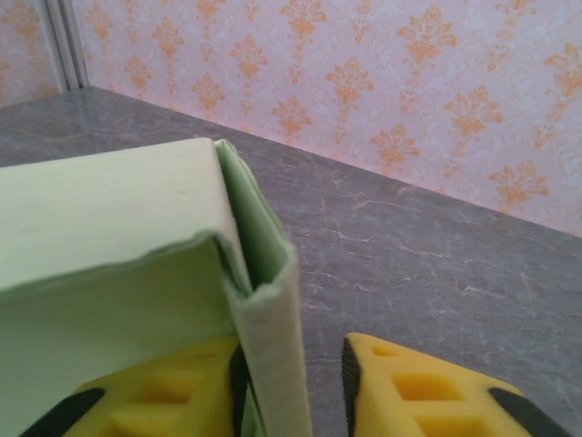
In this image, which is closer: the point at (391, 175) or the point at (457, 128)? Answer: The point at (391, 175) and the point at (457, 128) differ in depth, and the closer of them is the point at (457, 128).
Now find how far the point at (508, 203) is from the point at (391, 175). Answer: A string stretched from the point at (391, 175) to the point at (508, 203) would measure 137mm.
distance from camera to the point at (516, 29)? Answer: In this image, the depth of the point at (516, 29) is roughly 329mm.
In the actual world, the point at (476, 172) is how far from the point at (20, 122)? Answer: Taking depth into account, the point at (476, 172) and the point at (20, 122) are 578mm apart.
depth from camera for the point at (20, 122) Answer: In camera coordinates, the point at (20, 122) has a depth of 465mm.
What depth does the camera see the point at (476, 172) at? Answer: The range from the camera to the point at (476, 172) is 407mm.
